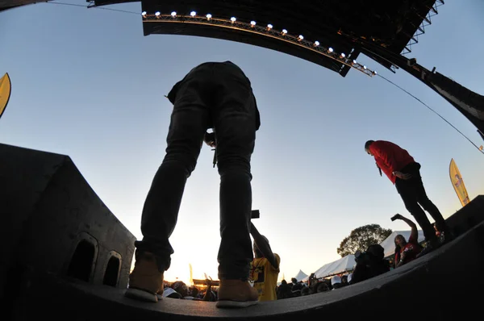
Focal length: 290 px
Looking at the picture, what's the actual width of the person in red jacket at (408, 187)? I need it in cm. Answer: 38.5 cm.
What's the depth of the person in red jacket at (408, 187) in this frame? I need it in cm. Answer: 420.6 cm.
